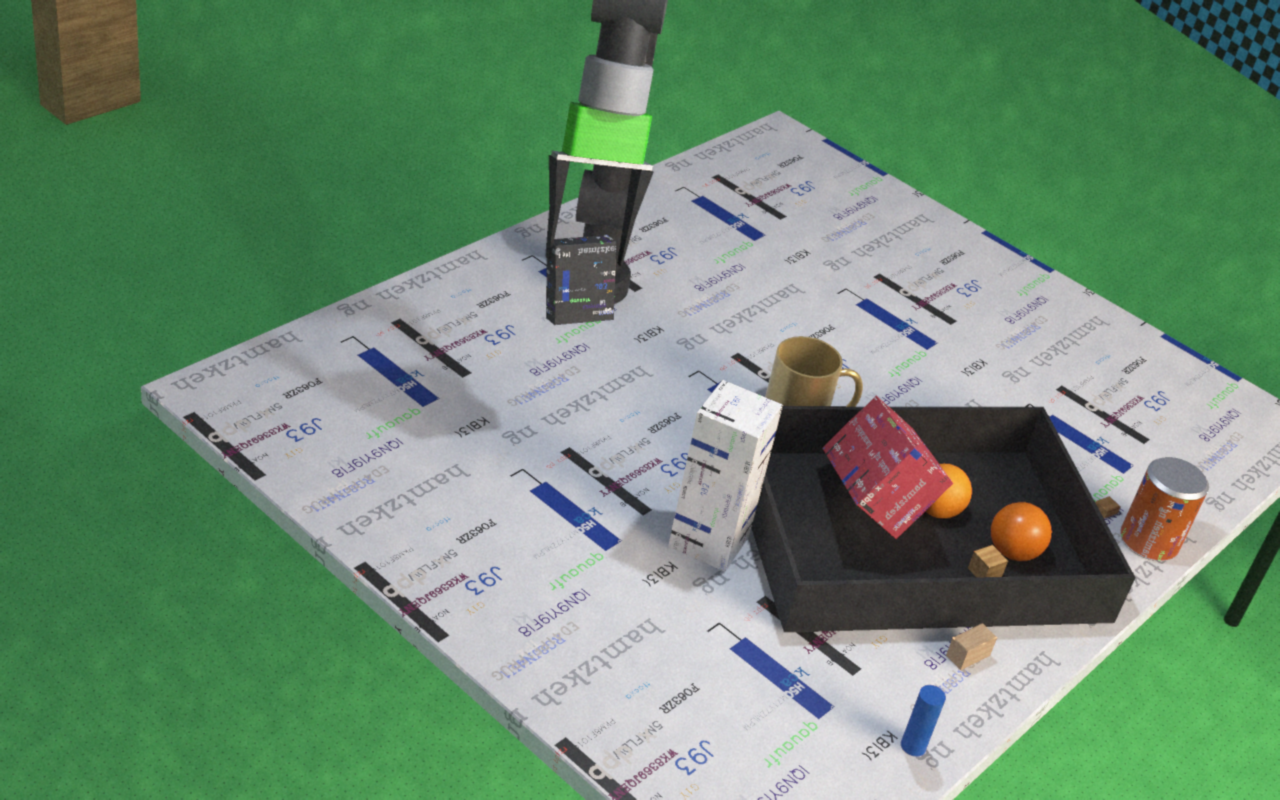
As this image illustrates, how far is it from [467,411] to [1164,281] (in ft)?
7.421

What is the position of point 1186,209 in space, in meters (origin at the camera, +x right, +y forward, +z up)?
(1.324, 4.111, 0.461)

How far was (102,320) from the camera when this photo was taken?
125.62 inches

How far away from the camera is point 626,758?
5.601 feet

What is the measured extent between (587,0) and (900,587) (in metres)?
2.974

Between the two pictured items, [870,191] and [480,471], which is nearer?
[480,471]

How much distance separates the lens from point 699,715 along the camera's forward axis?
1765mm

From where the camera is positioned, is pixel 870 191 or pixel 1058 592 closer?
pixel 1058 592

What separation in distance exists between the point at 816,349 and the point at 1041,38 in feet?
9.591

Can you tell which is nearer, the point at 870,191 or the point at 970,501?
the point at 970,501

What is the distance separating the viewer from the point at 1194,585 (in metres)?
3.058

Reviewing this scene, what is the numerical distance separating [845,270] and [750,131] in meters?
0.385

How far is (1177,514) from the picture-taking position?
2004 millimetres

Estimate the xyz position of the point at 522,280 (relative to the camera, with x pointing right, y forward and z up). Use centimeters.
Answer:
(-16.0, 231.8, 16.3)

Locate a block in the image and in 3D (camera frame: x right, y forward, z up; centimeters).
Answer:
(1108, 506), at (58.0, 210.3, -13.2)

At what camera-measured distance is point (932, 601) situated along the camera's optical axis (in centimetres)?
188.3

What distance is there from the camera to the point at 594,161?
185.6 centimetres

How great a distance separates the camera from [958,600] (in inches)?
74.38
